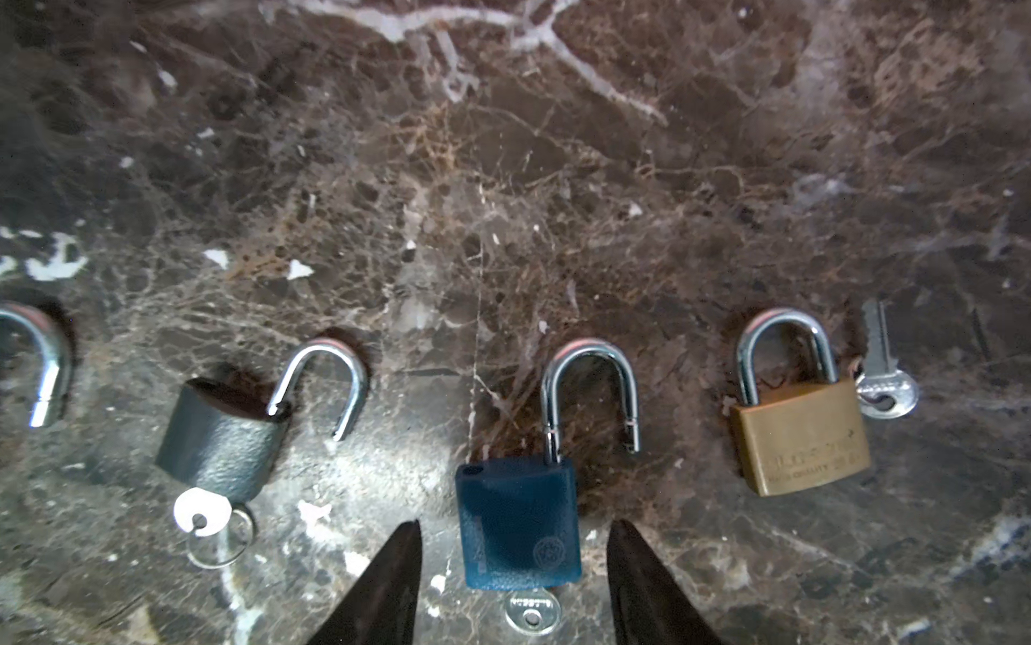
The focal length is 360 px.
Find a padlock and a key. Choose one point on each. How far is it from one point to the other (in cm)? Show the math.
Padlock: pixel (800, 433), depth ≈ 10.9 cm
Key: pixel (886, 388), depth ≈ 11.3 cm
Gap in the image plane ≈ 3.3 cm
Depth gap = 11.3 − 10.9 = 0.4 cm
Straight-line distance = √(gap in the image plane² + depth gap²) = √(3.3² + 0.4²) = 3.3 cm
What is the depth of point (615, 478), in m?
0.12
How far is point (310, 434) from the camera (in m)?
0.12
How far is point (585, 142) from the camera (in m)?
0.11
